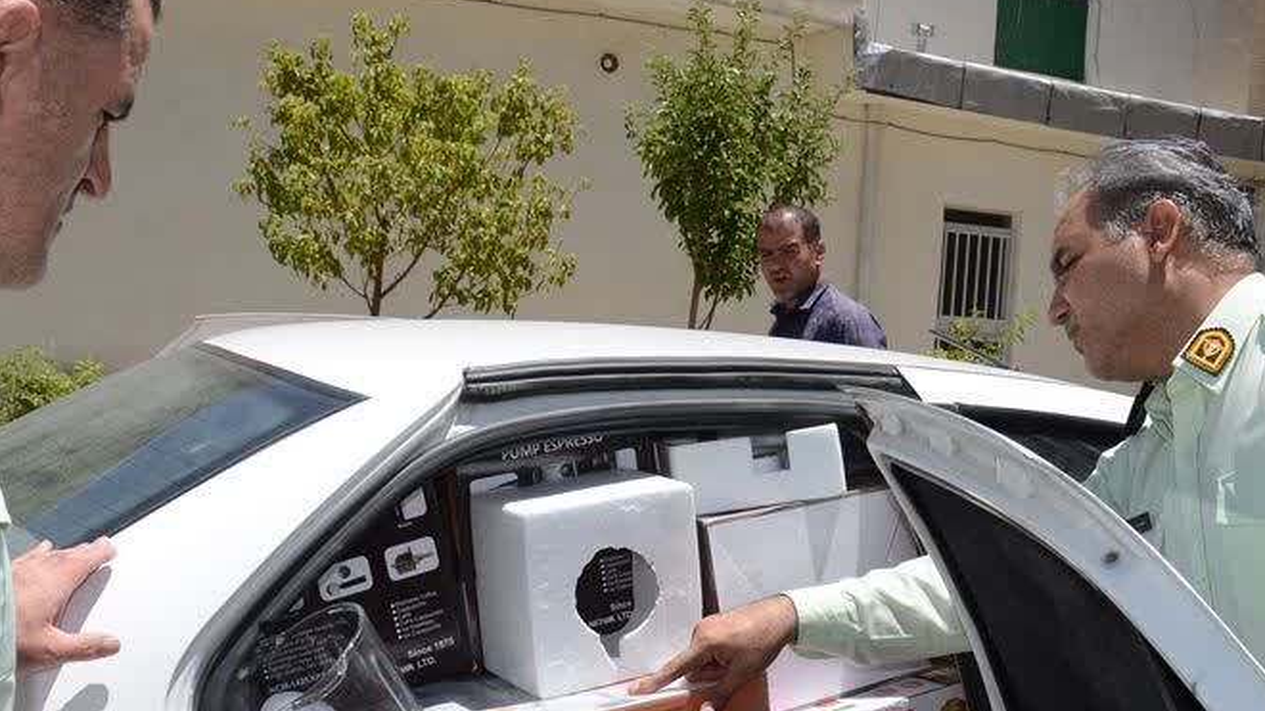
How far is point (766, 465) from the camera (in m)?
2.092
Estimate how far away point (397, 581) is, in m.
1.863
